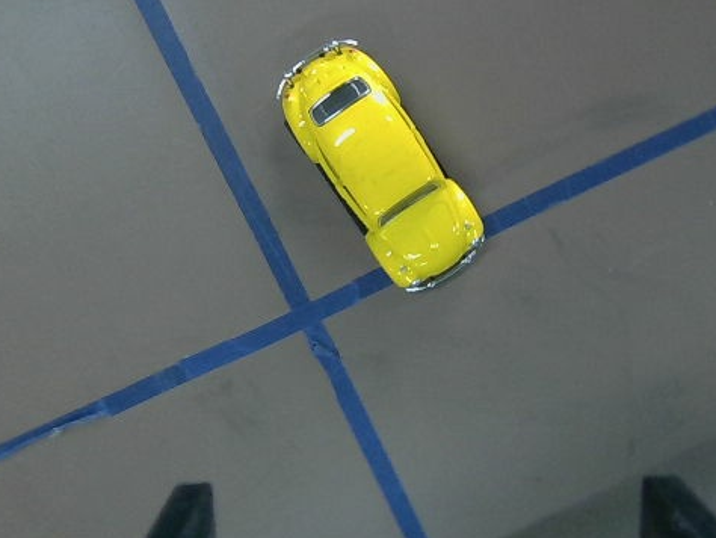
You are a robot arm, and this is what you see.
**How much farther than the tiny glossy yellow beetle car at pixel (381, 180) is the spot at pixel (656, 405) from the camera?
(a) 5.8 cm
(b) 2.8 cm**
a

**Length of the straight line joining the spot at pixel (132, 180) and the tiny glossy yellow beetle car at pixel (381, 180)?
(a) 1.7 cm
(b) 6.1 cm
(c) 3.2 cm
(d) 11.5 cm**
d

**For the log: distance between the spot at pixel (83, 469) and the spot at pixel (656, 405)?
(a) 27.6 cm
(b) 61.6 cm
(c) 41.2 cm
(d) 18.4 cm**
a

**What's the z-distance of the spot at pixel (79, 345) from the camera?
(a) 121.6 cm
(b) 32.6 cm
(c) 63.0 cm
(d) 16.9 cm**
b

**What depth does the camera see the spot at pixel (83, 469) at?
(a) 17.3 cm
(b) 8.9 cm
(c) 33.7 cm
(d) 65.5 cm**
c

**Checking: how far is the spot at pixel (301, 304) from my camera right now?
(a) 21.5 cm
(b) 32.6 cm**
b

